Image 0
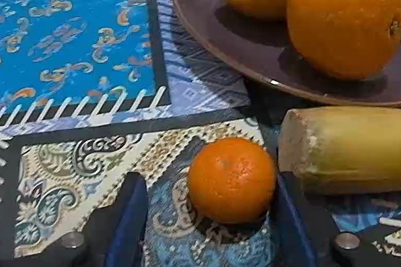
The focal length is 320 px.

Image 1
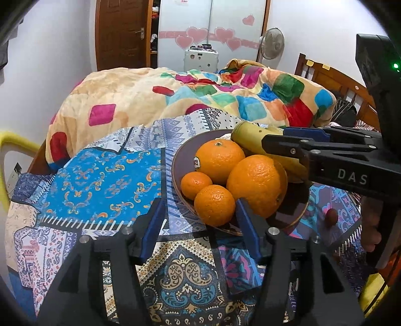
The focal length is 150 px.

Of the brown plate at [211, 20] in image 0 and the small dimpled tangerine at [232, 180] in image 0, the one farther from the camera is the brown plate.
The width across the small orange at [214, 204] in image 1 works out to 3.4cm.
